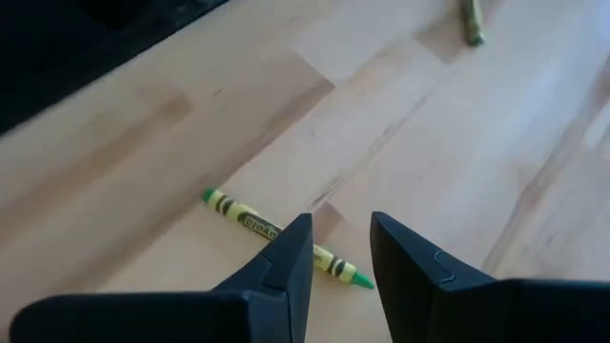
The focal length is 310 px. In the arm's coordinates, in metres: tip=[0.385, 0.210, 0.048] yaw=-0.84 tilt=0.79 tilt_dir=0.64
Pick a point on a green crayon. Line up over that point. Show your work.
Green crayon: at (258, 224)
Going straight down, the gripper lands at: (323, 248)
Offset right in the image ~ -0.031 m
Offset up in the image ~ 0.012 m
Image right, in the arm's axes = (cos(yaw), sin(yaw)) = (cos(-0.84), sin(-0.84)) = (0.667, -0.745)
Image up, in the arm's axes = (-sin(yaw), cos(yaw)) = (0.745, 0.667)
Move = offset right * image right + offset up * image up = -0.031 * (0.667, -0.745) + 0.012 * (0.745, 0.667) = (-0.012, 0.031) m
New position = tip + move = (0.385, 0.210) + (-0.012, 0.031) = (0.373, 0.241) m
Distance to move = sqrt((-0.012)**2 + 0.031**2) = 0.033 m
Lined up already (within 0.02 m)? 0.033 >= 0.02, so no
